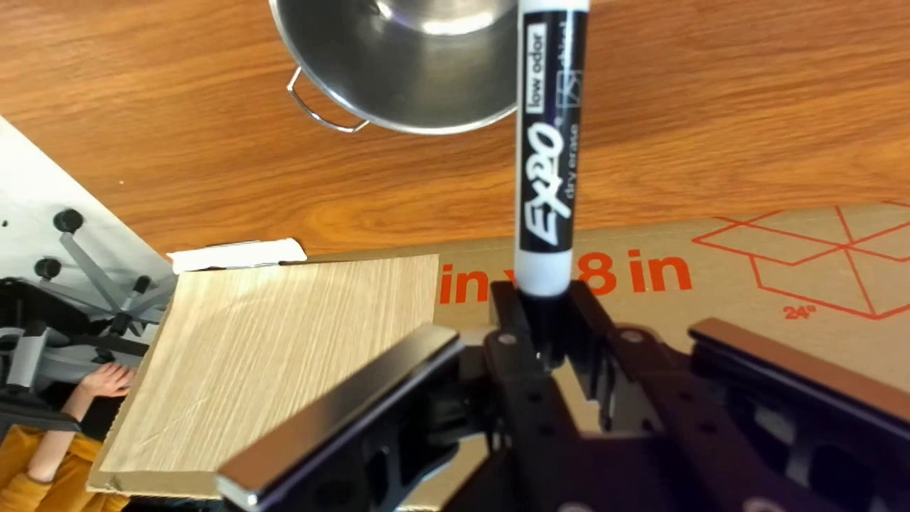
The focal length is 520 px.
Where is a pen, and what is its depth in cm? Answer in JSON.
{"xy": [560, 62], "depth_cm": 12.5}
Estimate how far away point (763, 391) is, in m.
0.107
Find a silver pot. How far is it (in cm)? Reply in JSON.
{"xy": [409, 59], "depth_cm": 23.1}
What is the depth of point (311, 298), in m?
0.387
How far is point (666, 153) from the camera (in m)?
0.291
